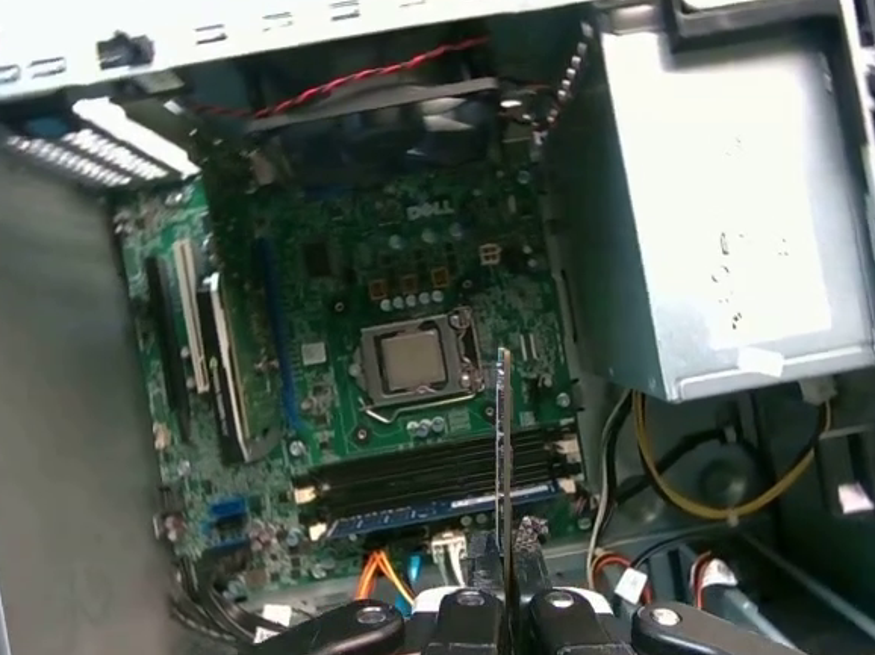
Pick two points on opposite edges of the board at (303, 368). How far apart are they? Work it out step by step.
Real span ≈ 24.3 cm
Opposite edges: (147, 390), (563, 332)
Span in pixels = √((563 - 147)² + (390 - 332)²) = 420 px
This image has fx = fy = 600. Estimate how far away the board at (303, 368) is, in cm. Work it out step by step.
Depth = focal length · real span / span in pixels = 600 · 24.3 / 420 = 34.7 cm
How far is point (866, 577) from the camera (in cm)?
25.8
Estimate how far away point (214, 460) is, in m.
0.346
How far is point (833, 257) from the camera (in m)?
0.209
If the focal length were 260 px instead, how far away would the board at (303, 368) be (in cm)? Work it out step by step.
Depth = focal length · real span / span in pixels = 260 · 24.3 / 420 = 15.0 cm
